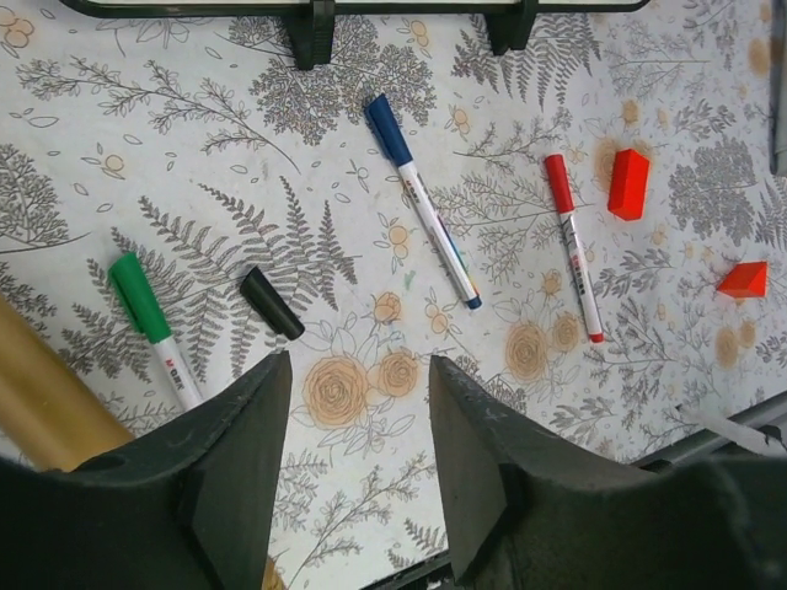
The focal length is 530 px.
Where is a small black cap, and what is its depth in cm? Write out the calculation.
Pixel: (272, 302)
Edges: (245, 275), (295, 338)
Span in the image = sqrt((295 - 245)^2 + (338 - 275)^2) = 80 px
Real span ≈ 4.1 cm
Distance from the camera = focal length * real span / span in the image = 530 * 4.1 / 80 = 27.2 cm
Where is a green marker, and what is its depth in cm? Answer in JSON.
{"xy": [153, 322], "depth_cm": 23.9}
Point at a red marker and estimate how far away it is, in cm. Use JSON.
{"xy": [574, 247], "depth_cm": 38.2}
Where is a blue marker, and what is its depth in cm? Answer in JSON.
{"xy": [424, 210], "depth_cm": 31.8}
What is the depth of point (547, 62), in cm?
38.6
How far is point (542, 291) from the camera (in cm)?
37.6
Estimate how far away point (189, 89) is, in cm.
26.0
